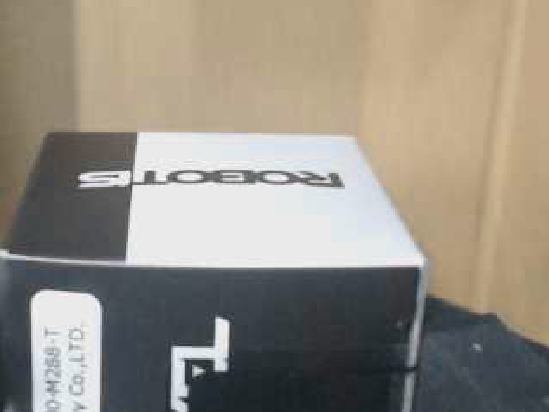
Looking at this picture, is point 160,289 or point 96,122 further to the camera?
point 96,122

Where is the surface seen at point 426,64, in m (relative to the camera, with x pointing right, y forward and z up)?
(0.032, 0.245, 0.030)

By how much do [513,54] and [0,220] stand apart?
0.381 feet

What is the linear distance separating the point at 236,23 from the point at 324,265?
121 millimetres

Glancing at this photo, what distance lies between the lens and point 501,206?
0.831 feet

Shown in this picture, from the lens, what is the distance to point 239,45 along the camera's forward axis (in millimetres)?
239

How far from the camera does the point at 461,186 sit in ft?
0.844

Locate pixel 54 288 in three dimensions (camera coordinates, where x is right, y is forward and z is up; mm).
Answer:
(-24, 123, -9)

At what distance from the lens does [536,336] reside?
23.1 cm

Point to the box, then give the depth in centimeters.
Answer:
[208,357], 12.7 centimeters

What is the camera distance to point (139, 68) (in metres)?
0.238

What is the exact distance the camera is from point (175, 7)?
0.767 feet

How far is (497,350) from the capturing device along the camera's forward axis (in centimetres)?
11.8

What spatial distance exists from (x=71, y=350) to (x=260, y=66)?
125 mm

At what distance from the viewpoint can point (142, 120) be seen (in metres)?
0.243

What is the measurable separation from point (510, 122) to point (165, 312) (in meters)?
0.141
